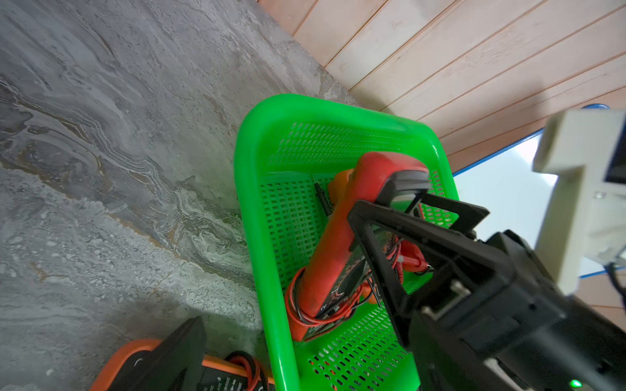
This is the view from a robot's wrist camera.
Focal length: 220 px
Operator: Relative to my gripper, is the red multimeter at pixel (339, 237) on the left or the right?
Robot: Right.
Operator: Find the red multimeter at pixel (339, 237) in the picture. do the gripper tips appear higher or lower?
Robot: Lower.
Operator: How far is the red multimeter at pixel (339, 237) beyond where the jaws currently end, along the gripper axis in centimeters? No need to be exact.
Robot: Approx. 7 cm.
